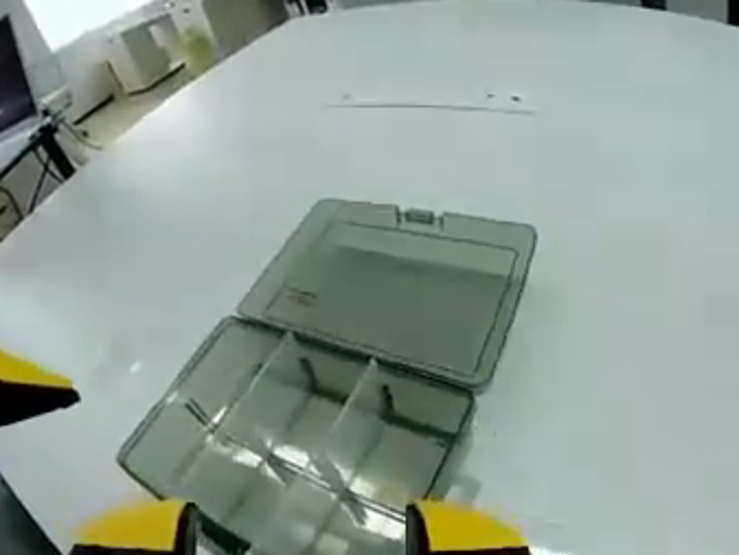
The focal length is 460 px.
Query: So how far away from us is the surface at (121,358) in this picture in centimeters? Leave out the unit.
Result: 34.3
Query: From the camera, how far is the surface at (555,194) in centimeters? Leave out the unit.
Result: 37.3
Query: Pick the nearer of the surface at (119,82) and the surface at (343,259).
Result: surface at (343,259)
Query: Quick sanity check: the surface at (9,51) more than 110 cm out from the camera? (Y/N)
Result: N
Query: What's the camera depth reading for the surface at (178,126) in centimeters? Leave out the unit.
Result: 72.8
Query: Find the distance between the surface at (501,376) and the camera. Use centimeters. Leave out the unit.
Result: 26.5
